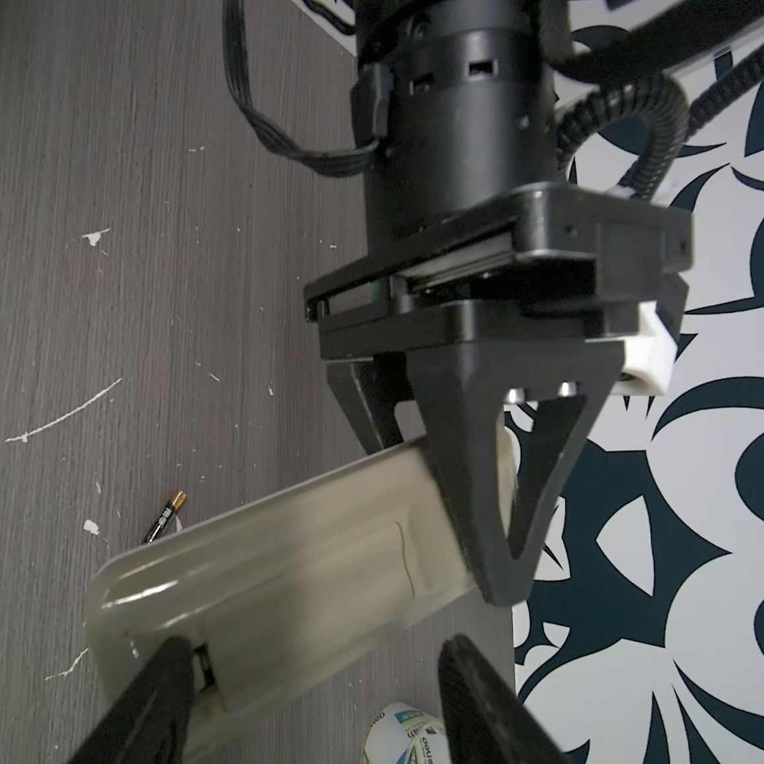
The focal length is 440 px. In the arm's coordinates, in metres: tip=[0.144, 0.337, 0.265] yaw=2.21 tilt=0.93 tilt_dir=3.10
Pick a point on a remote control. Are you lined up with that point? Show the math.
Remote control: pixel (284, 585)
Where the gripper would land if lowered vertically: (279, 643)
Offset right in the picture ≈ 0.000 m
Offset up in the picture ≈ 0.012 m
Picture right, in the arm's axes = (cos(yaw), sin(yaw)) = (cos(2.21), sin(2.21)) = (-0.597, 0.803)
Picture up, in the arm's axes = (-sin(yaw), cos(yaw)) = (-0.803, -0.597)
Move = offset right × picture right + offset up × picture up = 0.000 × (-0.597, 0.803) + 0.012 × (-0.803, -0.597) = (-0.010, -0.007) m
Goal = tip + move = (0.144, 0.337) + (-0.010, -0.007) = (0.134, 0.330) m
Distance to move = √((-0.010)² + (-0.007)²) = 0.012 m
Lined up (within 0.02 m)? 0.012 < 0.02, so yes
